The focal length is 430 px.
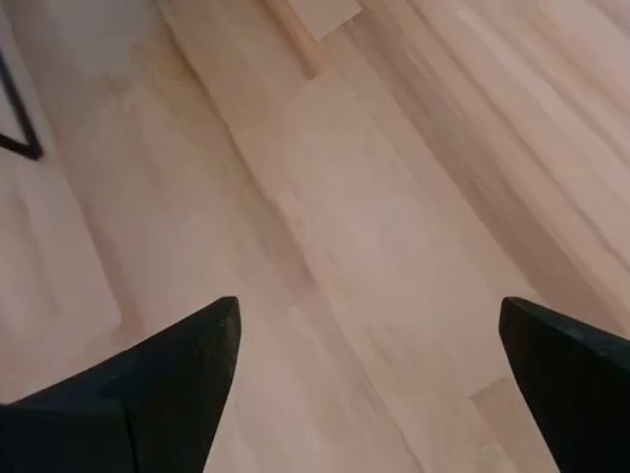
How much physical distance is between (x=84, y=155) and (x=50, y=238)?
7.3 centimetres

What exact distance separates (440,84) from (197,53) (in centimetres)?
20.0

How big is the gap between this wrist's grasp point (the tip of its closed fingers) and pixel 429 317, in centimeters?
16.2

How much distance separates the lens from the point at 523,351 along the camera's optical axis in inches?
3.73

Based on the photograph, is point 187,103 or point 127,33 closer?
point 187,103

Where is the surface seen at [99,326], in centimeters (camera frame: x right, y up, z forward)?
(-15.9, -6.7, 32.3)

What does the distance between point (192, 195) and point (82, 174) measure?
0.11m

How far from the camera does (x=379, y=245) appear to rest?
10.92 inches

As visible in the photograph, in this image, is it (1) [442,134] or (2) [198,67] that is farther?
(2) [198,67]

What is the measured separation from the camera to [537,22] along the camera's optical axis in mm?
282

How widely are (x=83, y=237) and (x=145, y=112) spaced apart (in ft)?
0.37

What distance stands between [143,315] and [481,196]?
248 millimetres

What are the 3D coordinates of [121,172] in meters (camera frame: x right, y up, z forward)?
(-0.155, 0.051, 0.351)

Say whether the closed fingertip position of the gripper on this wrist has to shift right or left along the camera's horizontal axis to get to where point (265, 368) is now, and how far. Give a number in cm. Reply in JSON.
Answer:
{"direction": "left", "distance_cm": 4.8}

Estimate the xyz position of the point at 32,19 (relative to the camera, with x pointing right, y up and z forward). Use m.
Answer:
(-0.272, 0.210, 0.425)

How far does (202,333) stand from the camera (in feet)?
0.27

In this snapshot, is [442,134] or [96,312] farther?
[96,312]

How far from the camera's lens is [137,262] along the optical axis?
32.7cm

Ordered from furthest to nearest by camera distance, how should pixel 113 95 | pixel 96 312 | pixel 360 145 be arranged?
pixel 113 95 → pixel 96 312 → pixel 360 145

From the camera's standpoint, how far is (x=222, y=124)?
13.17 inches

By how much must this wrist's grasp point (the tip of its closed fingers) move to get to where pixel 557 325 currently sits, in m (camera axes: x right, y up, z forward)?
(0.033, 0.001, -0.024)

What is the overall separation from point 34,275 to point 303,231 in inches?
8.94

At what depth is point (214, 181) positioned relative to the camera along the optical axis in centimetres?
32.4

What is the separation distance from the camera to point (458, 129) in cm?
28.0

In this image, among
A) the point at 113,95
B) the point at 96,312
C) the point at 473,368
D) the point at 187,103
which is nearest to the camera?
the point at 473,368

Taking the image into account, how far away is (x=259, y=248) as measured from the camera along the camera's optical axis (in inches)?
11.85

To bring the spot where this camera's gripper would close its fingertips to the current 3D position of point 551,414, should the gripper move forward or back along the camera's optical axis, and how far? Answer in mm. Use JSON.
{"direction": "back", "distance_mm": 23}
